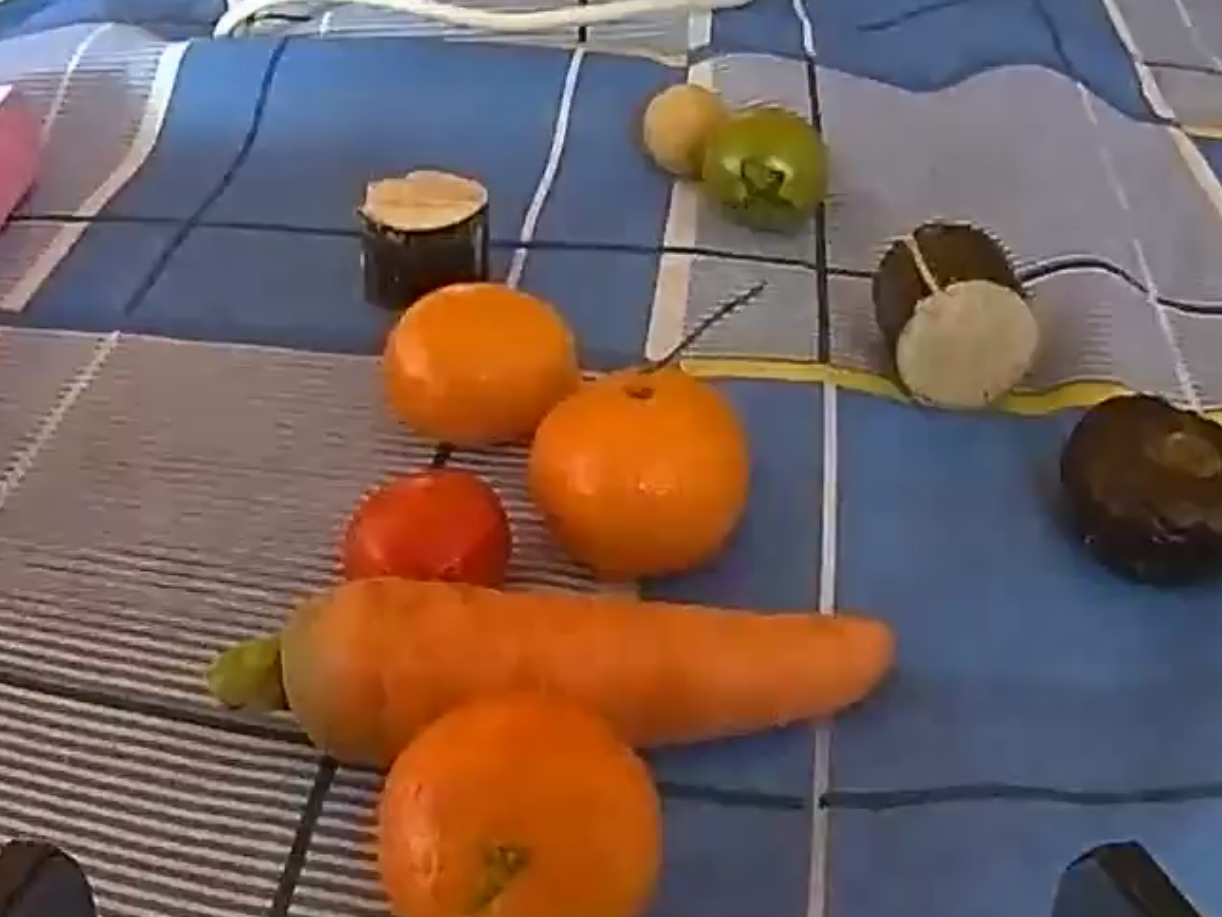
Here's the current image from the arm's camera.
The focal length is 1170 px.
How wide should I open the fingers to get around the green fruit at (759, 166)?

That'd be about 32 mm.

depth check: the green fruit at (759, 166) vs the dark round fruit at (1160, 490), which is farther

I think the green fruit.

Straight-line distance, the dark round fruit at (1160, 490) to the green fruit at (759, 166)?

I'd say 134 mm.

